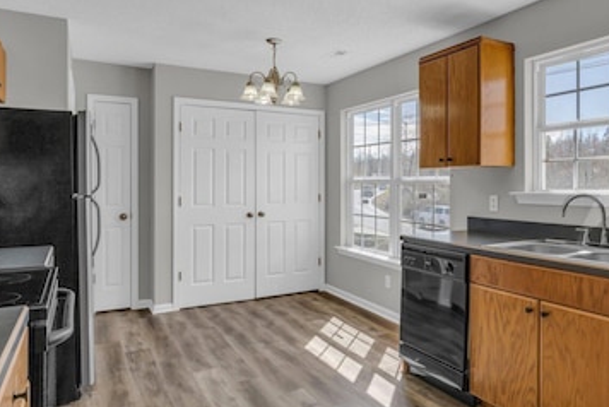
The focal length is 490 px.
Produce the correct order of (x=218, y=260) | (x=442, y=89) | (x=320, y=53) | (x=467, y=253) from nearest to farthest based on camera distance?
(x=467, y=253)
(x=442, y=89)
(x=320, y=53)
(x=218, y=260)

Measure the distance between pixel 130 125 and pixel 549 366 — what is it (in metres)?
4.37

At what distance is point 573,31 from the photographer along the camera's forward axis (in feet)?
8.90

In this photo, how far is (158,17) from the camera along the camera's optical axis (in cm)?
360

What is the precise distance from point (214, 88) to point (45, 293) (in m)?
3.64

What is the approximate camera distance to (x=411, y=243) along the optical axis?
10.5 feet

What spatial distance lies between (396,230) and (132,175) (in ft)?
8.77

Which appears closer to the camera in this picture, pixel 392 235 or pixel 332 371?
pixel 332 371

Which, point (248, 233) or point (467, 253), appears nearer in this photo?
point (467, 253)

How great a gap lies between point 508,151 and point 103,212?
3.84 metres

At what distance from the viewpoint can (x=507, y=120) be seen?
123 inches

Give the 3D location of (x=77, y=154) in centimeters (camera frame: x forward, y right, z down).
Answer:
(314, -132, -30)

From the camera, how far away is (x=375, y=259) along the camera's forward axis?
4716 millimetres

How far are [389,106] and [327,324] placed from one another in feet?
6.94

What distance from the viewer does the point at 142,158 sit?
17.1 feet

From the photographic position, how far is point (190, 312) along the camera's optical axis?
5035mm

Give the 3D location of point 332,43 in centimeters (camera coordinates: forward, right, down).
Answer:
(404, 25, -133)

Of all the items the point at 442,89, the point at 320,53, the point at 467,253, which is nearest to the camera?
the point at 467,253

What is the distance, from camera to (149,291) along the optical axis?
17.1 ft

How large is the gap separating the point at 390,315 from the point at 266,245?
5.38ft

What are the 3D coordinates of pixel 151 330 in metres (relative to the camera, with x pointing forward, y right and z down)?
(4.49, -1.27, 1.08)

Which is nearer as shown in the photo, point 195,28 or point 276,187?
point 195,28

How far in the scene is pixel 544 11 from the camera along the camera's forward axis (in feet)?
9.50
